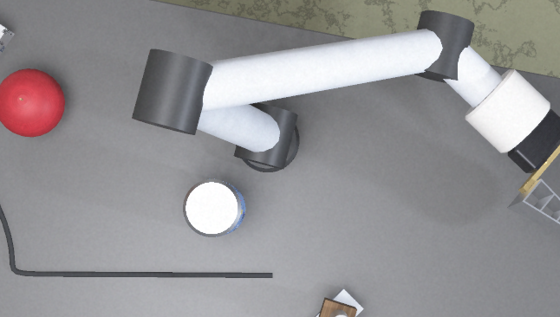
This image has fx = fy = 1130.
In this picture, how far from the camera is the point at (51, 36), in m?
The depth is 1.40 m.
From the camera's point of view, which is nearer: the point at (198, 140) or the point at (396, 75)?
The nearer one is the point at (396, 75).
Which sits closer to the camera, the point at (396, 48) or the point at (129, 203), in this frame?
The point at (396, 48) is closer.
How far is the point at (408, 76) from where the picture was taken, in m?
Depth: 1.39 m.
